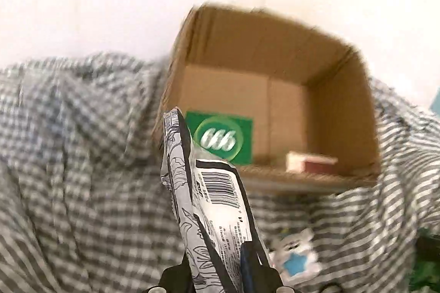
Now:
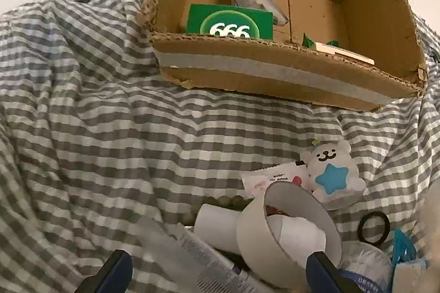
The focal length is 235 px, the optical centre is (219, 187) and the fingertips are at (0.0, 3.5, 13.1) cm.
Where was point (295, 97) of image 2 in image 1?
[270, 190]
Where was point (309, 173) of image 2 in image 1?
[278, 259]
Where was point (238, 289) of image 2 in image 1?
out of view
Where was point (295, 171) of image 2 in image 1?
[267, 257]
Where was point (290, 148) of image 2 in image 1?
[264, 236]
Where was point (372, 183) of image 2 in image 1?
[330, 259]
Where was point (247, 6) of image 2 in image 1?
[233, 110]
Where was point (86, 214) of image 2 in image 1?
[103, 288]
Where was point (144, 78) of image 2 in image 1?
[144, 169]
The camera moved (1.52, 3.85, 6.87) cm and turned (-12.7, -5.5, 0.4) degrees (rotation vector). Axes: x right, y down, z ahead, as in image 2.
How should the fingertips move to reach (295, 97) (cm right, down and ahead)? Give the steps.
In image 1: (270, 190)
Lens distortion: too large to triangulate
Estimated depth ~ 24.4 cm
Right of the camera ~ 8.7 cm
Down from the camera ~ -10.2 cm
Offset = (right, down, depth) - fingertips = (8.7, -10.2, 24.4) - (0.0, 3.5, 13.1) = (8.7, -13.7, 11.3) cm
Between the fingers? no
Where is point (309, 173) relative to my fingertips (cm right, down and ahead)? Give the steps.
In image 1: (278, 259)
Lens distortion: too large to triangulate
Estimated depth ~ 19.9 cm
Right of the camera ~ 8.1 cm
Down from the camera ~ -1.2 cm
Offset = (right, down, depth) - fingertips = (8.1, -1.2, 19.9) - (0.0, 3.5, 13.1) = (8.1, -4.7, 6.8) cm
Between the fingers? no
